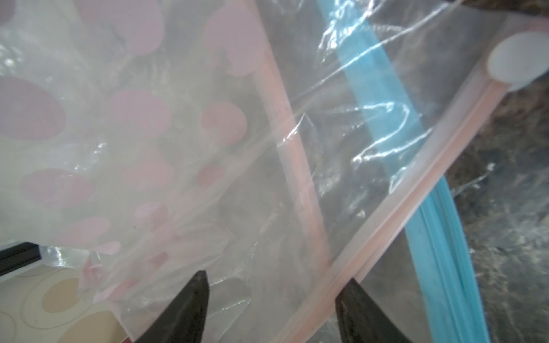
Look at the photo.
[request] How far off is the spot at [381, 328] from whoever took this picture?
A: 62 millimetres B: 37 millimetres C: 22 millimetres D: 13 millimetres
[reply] A
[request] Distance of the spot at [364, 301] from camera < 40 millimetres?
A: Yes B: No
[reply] B
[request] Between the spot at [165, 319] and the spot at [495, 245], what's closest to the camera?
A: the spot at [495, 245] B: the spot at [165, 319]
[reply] B
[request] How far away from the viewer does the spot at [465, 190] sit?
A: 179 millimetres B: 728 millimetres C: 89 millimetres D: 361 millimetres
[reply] C
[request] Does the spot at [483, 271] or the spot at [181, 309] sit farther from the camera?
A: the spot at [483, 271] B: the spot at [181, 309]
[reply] A
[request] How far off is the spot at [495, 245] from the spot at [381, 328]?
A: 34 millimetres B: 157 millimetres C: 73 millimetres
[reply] C
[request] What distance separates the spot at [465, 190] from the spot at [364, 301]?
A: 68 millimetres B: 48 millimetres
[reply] A
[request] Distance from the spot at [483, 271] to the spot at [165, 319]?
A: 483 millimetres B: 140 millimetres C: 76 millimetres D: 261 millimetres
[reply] B
